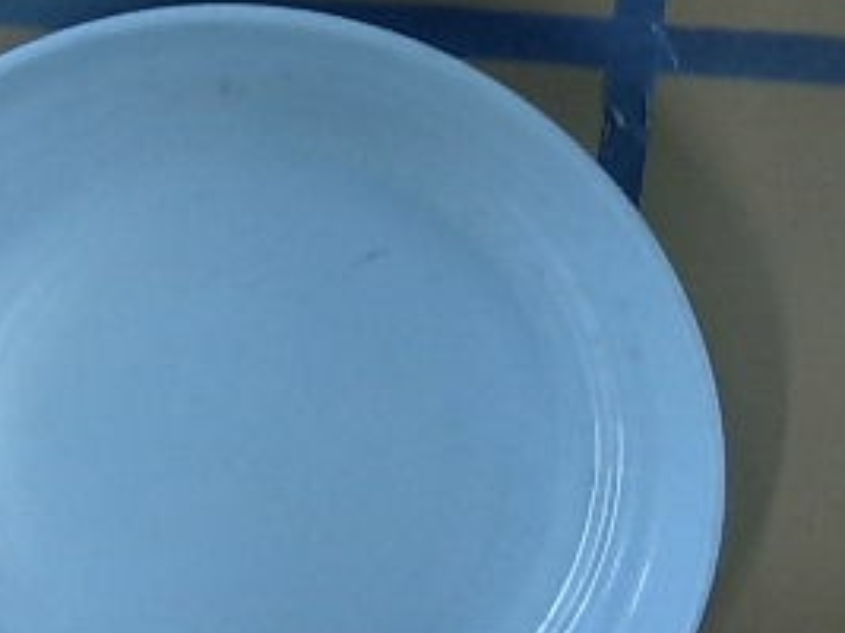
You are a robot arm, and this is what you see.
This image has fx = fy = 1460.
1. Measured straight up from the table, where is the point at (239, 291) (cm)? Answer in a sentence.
It's 0.0 cm up.
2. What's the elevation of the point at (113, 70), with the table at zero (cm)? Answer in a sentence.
It's 1.6 cm up.
